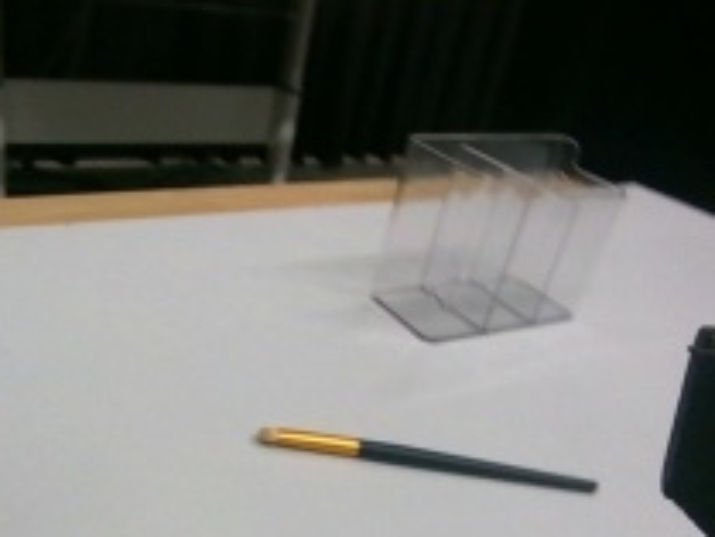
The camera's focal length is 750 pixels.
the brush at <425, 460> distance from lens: 0.3 metres
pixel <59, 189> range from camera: 2.0 metres
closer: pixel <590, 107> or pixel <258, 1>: pixel <590, 107>
